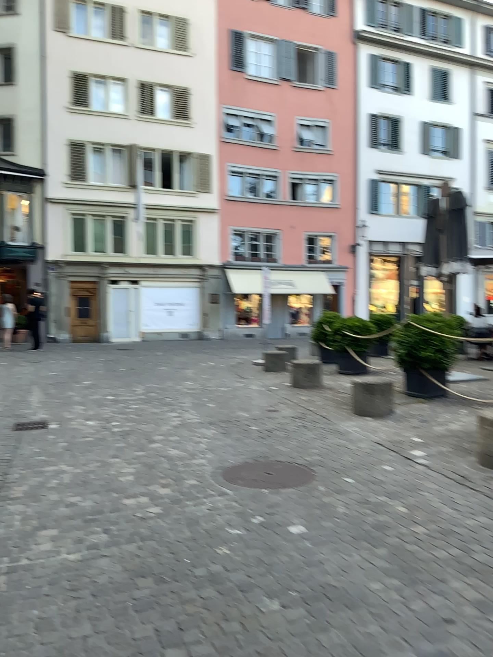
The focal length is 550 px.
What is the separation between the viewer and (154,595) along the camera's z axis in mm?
2547

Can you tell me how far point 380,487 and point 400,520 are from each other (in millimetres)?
669

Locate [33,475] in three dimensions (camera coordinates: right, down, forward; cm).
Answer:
(-175, 127, 453)

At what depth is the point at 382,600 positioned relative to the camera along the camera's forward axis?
96.2 inches

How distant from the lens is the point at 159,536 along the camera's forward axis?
3189 millimetres

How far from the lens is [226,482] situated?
4.09m

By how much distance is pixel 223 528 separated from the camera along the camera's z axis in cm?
326

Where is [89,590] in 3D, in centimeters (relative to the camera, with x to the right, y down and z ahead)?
(-74, 128, 261)

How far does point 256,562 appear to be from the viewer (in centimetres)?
282

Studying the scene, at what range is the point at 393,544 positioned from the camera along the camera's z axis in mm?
3051

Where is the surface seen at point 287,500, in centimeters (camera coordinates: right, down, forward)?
(29, 123, 378)

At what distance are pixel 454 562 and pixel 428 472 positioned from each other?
1.72 metres

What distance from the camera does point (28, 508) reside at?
3.80m

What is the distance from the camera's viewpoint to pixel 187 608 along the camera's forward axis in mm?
2428
